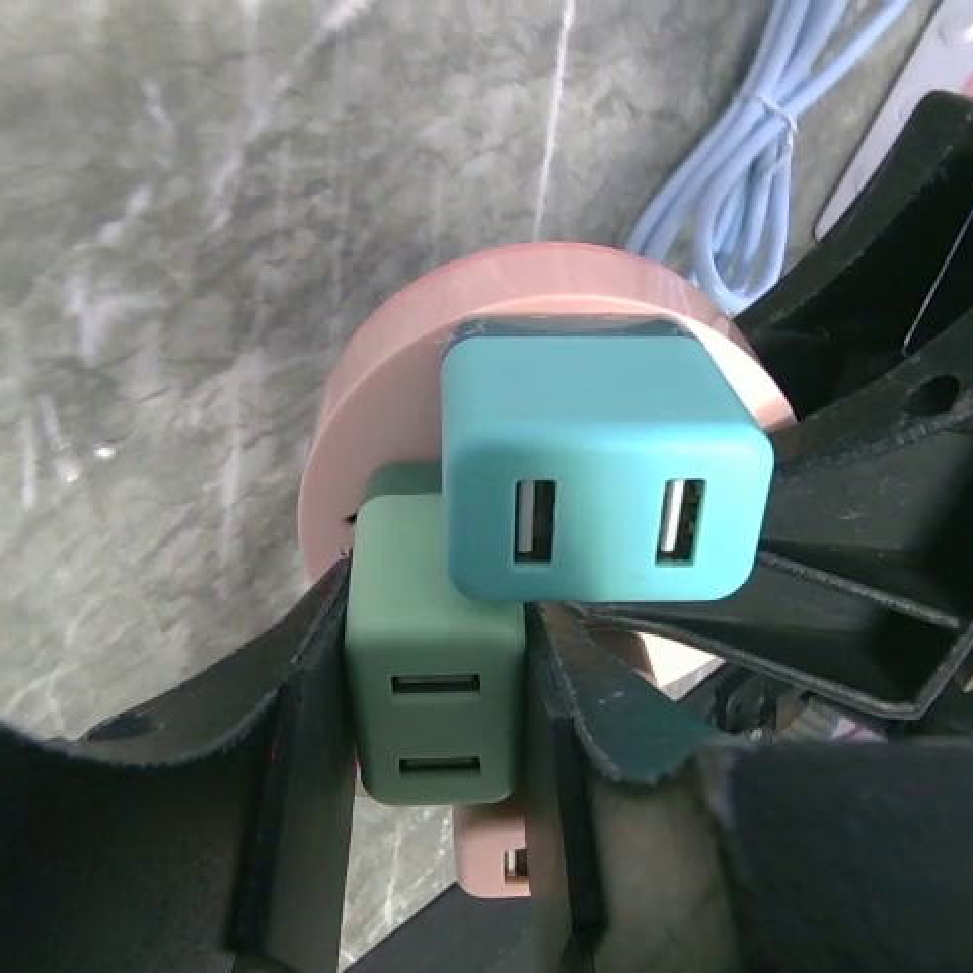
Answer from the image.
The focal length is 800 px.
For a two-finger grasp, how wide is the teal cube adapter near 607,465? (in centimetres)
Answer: 4.1 cm
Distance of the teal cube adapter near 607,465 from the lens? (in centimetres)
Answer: 9.7 cm
